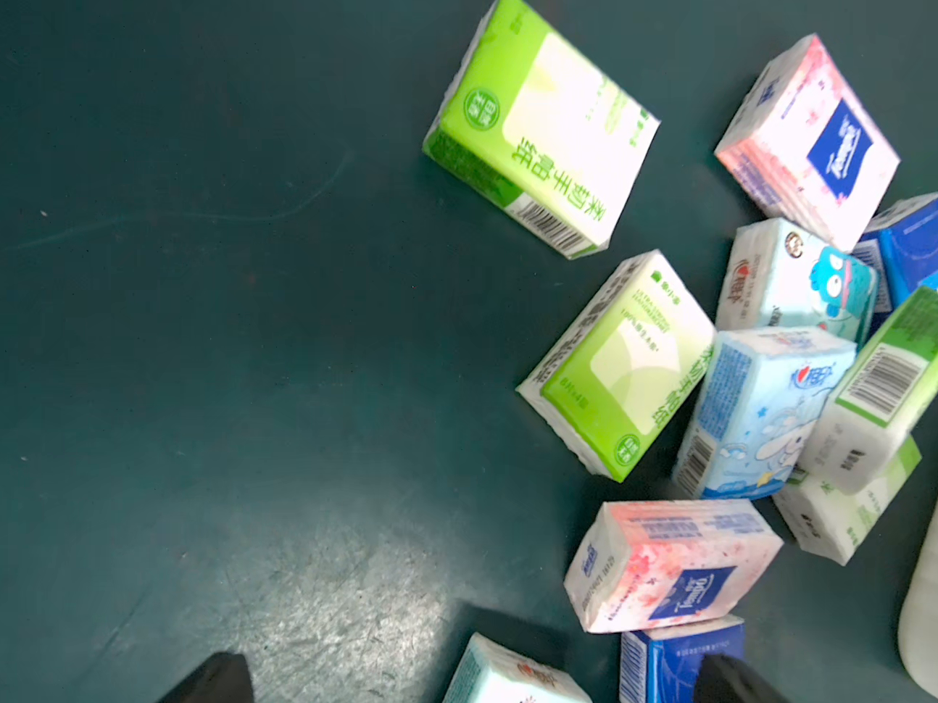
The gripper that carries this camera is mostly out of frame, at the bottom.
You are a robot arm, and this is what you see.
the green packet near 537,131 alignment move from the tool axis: 21 millimetres to the right, 93 millimetres up
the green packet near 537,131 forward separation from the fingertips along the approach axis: 127 millimetres
